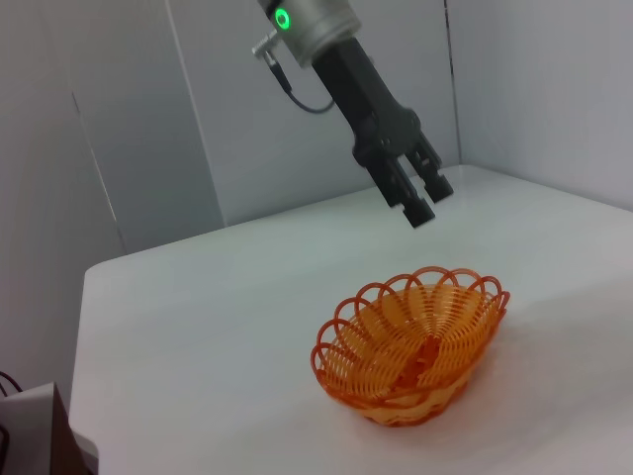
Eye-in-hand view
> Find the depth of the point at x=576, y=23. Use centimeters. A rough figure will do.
Maybe 68 centimeters.
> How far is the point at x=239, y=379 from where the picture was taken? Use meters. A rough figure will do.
Around 0.50 meters.
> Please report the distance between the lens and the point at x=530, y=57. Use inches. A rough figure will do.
Somewhere near 30 inches.
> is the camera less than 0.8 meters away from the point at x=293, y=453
Yes
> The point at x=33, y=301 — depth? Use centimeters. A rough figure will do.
Somewhere near 122 centimeters.
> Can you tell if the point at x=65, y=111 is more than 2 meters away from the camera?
No
